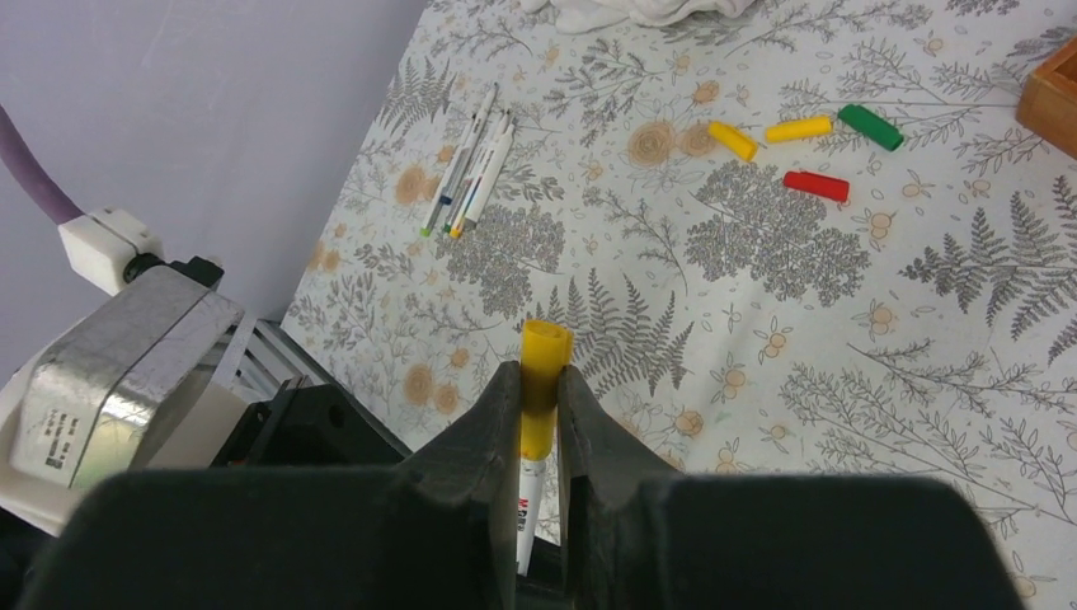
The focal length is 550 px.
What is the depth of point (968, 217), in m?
0.315
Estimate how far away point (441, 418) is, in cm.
50.4
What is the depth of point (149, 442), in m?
0.118
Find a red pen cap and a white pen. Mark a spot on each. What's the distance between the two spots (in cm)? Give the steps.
Red pen cap: at (821, 184), depth ≈ 35.7 cm
White pen: at (503, 145), depth ≈ 52.3 cm
Offset across the image ≈ 23.1 cm
Depth offset = 52.3 - 35.7 = 16.6 cm
Total distance = √(offset across the image² + depth offset²) = √(23.1² + 16.6²) = 28.4 cm
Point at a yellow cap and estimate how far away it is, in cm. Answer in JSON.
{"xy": [723, 132], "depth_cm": 40.0}
